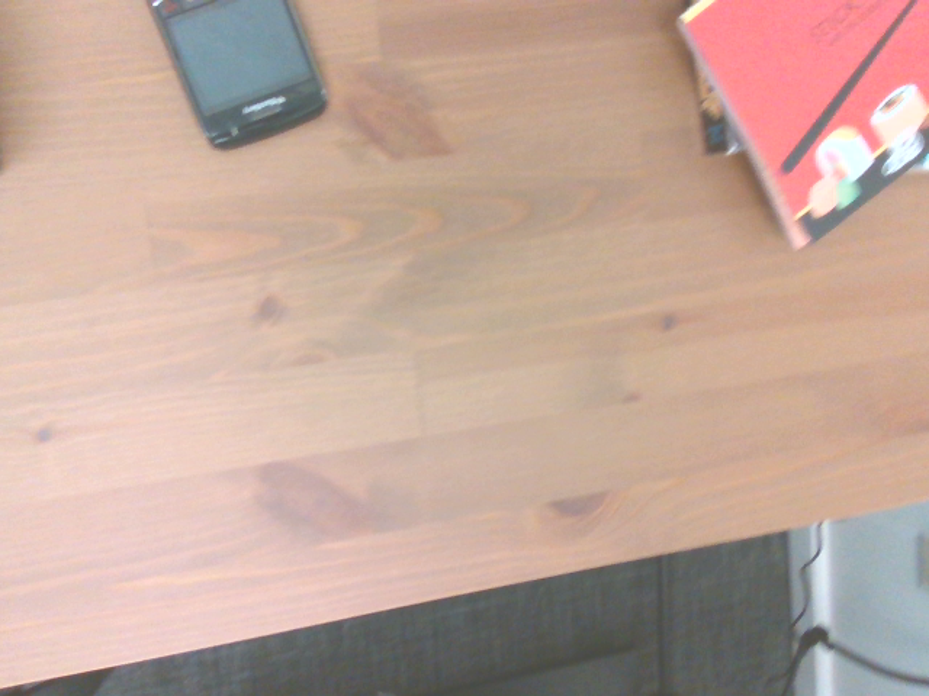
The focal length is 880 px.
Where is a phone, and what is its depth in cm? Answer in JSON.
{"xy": [240, 65], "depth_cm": 41.0}
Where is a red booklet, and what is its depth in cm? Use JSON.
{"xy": [826, 110], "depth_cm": 43.7}
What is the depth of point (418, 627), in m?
1.27
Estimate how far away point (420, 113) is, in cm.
44.0
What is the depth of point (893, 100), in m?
0.44
